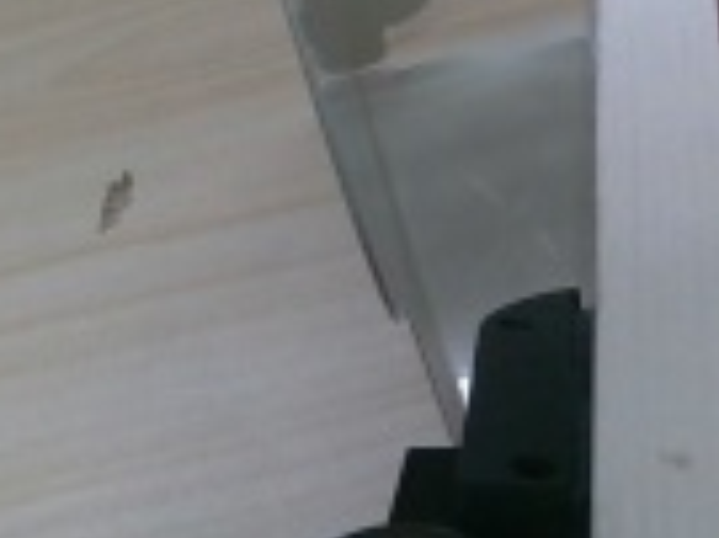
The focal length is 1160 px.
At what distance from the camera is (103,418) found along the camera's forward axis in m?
0.24

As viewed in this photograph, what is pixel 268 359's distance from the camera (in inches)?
9.63

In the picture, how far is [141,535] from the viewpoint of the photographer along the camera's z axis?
0.751 ft

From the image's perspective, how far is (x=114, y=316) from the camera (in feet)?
0.84

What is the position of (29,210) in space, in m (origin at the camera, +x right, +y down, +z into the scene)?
(-0.071, -0.013, 0.274)

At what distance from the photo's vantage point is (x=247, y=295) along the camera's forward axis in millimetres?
254

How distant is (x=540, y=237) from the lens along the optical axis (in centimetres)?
24.8

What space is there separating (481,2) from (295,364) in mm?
104

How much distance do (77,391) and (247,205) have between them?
0.05 m

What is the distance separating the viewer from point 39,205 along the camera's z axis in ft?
0.90

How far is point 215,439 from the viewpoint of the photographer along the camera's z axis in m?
0.24

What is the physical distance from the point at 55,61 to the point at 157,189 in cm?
4.8

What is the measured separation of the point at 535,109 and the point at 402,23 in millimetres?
42

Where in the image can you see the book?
(695,98)

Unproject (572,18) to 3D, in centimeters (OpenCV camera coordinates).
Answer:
(5.2, -6.1, 28.0)
